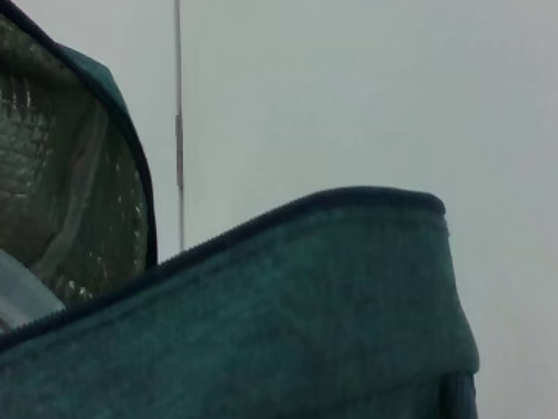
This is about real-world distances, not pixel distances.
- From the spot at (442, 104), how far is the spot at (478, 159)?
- They're about 1in apart.
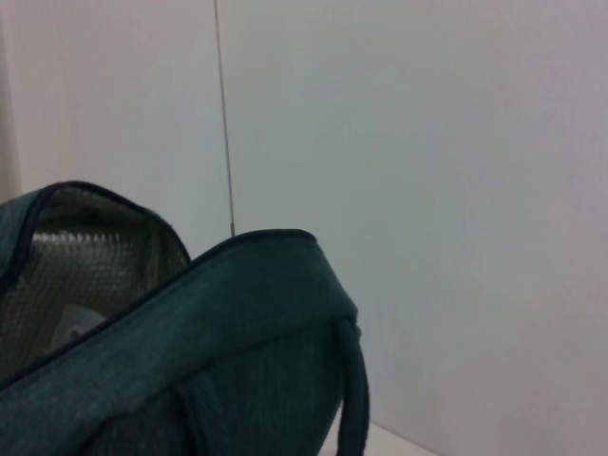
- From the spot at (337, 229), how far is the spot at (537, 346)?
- They're about 7in apart.
